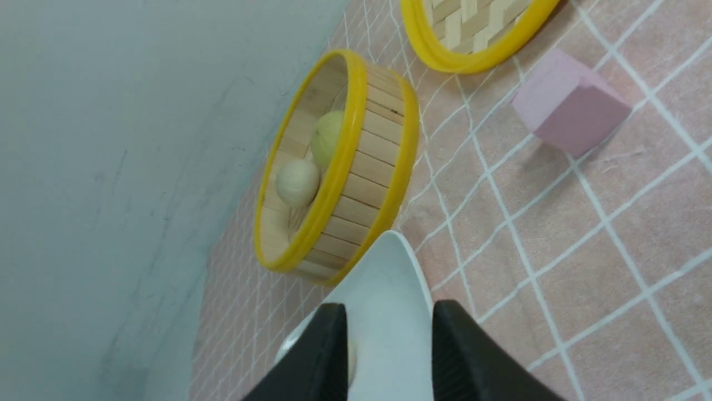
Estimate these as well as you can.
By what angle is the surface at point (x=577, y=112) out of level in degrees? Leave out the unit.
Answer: 88
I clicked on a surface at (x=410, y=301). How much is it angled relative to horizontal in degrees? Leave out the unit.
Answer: 5
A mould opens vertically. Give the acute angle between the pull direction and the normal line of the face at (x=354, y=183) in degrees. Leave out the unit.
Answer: 90
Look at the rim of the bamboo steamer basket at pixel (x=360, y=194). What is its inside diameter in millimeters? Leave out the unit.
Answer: 213
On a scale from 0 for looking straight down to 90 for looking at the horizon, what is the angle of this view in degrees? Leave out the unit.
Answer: 67
